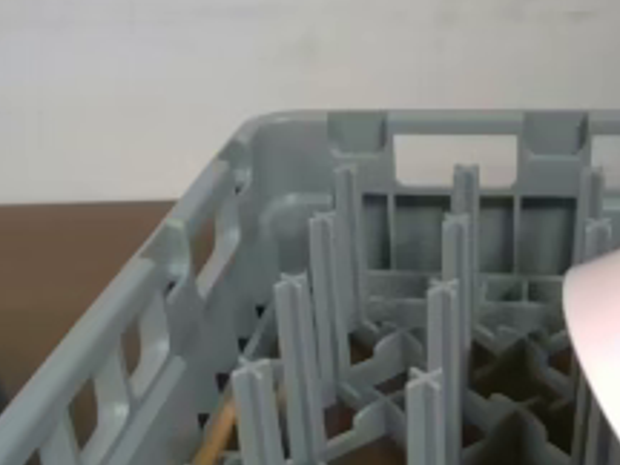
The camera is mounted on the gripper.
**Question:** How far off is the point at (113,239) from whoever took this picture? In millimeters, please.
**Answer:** ~606 mm.

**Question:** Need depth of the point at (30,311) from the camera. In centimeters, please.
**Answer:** ~52.9 cm.

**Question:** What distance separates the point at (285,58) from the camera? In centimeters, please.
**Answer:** ~61.3 cm.

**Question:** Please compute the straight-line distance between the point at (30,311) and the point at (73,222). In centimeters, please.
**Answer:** ~11.7 cm.

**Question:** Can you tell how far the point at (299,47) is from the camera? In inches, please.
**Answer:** ~23.9 in.

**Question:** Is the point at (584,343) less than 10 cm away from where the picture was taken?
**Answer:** No.

